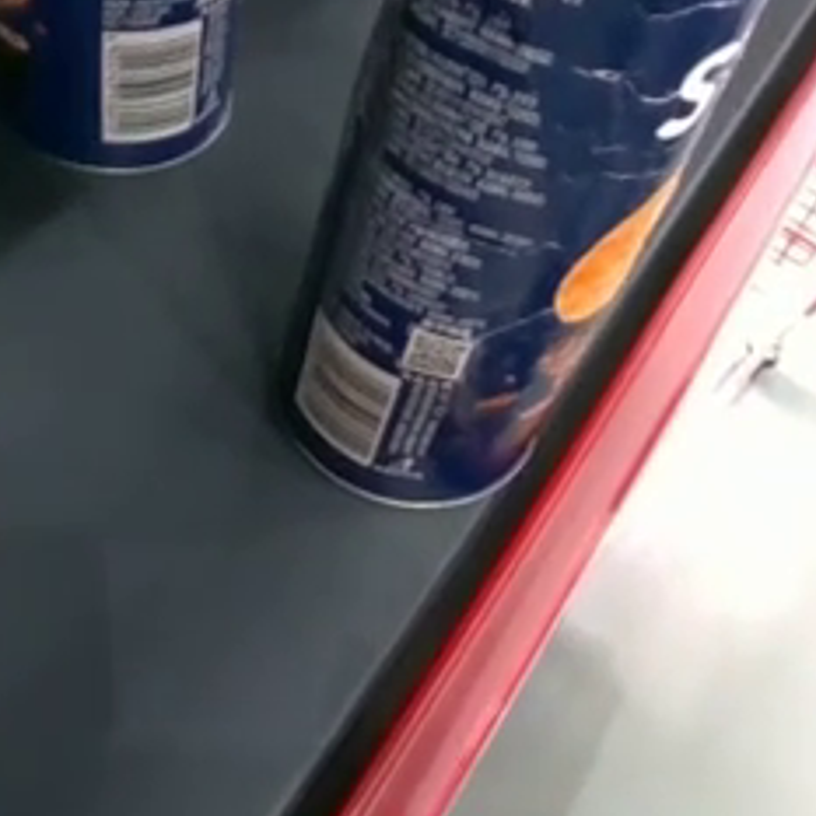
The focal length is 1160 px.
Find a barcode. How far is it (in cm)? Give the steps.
Location: (152, 61)
Opposite edges: (103, 82), (197, 82)
Apparent span = 197 - 103 = 94 px
Actual span ≈ 2.4 cm
Depth = focal length * actual span / apparent span = 1160 * 2.4 / 94 = 29.6 cm
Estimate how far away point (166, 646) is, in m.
0.247
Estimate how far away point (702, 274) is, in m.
0.339
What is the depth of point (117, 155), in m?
0.305
